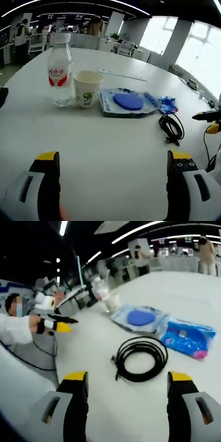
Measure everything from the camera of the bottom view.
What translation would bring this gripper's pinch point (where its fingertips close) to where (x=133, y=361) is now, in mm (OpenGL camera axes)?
(22, -21, -92)

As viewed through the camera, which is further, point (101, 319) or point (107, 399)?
point (101, 319)

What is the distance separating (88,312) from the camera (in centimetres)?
60.7

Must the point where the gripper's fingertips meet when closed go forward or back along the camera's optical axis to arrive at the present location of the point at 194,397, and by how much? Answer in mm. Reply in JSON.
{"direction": "back", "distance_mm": 87}

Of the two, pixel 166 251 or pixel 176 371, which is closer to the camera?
pixel 176 371

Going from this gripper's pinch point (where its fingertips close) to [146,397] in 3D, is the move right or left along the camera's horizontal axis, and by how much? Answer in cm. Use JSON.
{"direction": "right", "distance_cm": 3.1}

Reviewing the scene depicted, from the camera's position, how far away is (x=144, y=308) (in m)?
0.349

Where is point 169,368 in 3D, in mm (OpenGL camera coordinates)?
(117, -79, -163)

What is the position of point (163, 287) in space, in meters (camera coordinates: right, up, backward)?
(0.296, 0.253, -0.462)

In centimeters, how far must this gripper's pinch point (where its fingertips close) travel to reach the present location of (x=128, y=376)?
7.8

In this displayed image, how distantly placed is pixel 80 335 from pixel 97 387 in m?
0.264

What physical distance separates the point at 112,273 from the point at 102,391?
5009 millimetres

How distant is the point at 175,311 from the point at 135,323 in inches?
6.00

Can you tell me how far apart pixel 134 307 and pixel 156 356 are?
243 mm

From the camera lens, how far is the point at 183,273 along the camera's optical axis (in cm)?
57.5

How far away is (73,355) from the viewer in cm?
33.4

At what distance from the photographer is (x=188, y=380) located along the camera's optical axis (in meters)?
0.064

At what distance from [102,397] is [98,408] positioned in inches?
1.14

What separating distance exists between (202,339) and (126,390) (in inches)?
8.01

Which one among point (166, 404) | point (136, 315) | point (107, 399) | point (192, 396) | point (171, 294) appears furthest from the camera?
point (171, 294)

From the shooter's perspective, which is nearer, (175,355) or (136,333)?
(175,355)

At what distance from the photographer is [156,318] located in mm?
282

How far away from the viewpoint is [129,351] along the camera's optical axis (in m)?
0.244

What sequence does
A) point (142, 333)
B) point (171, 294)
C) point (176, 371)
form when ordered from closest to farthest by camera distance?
point (176, 371) < point (142, 333) < point (171, 294)

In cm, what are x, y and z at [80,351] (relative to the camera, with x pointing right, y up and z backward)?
(-10.8, -7.3, -33.4)

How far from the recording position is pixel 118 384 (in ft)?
0.625

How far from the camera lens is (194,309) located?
241mm
